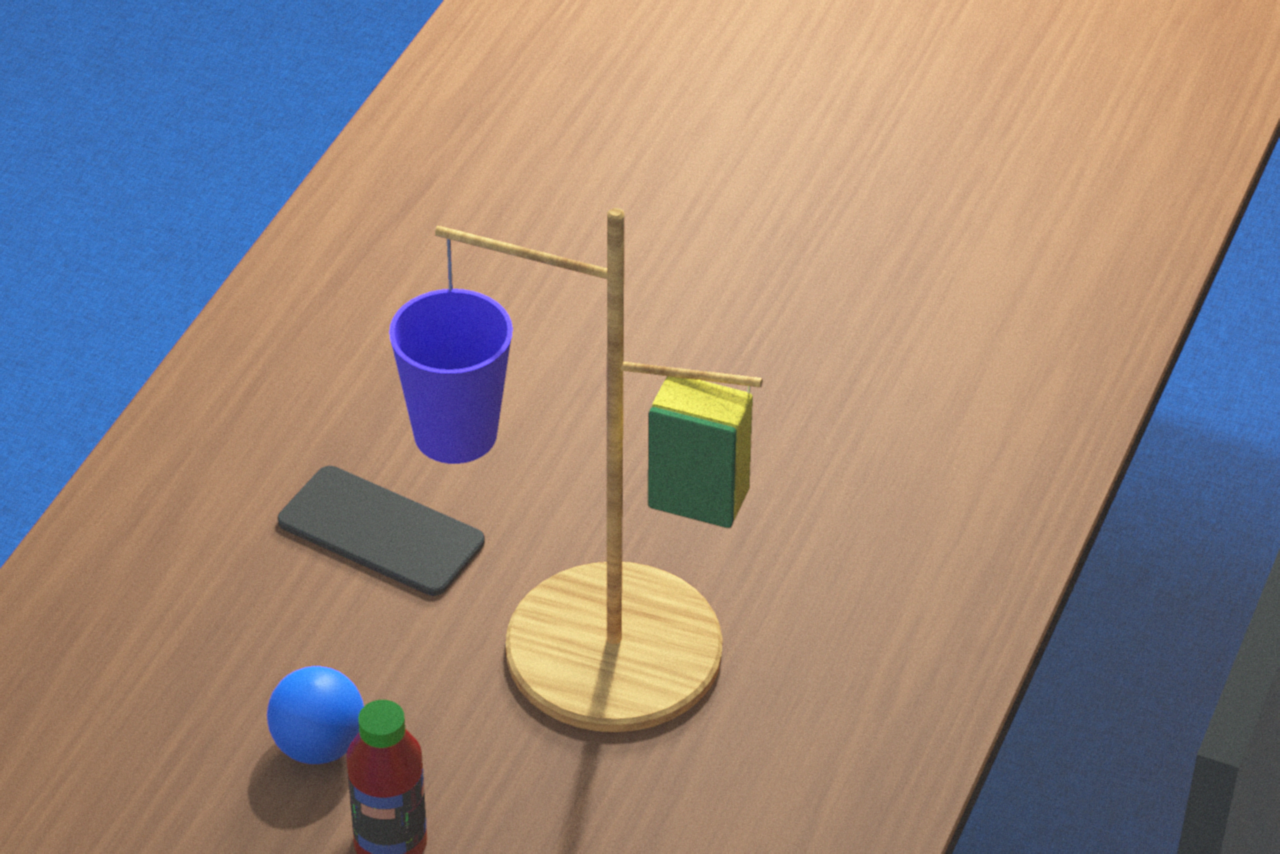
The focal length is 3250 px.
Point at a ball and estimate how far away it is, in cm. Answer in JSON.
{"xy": [314, 715], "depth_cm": 219.0}
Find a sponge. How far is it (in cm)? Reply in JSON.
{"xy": [699, 450], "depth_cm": 208.5}
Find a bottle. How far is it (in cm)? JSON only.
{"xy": [386, 783], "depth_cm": 210.9}
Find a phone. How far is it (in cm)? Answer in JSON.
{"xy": [381, 530], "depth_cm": 238.2}
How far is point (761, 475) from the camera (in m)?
2.437
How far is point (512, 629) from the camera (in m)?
2.307
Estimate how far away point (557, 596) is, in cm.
232.9
